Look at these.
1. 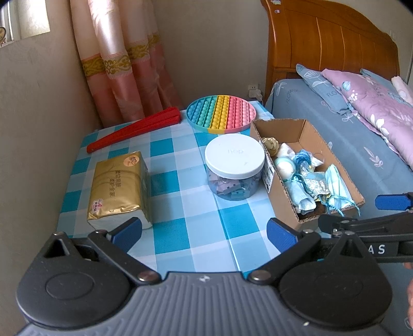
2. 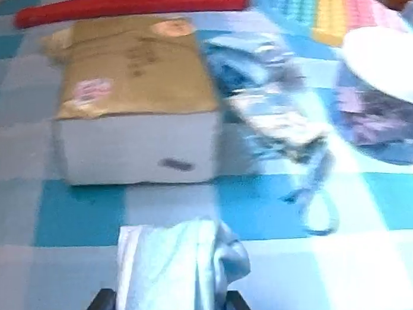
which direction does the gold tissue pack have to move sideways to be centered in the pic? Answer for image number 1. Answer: right
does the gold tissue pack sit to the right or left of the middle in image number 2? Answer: left
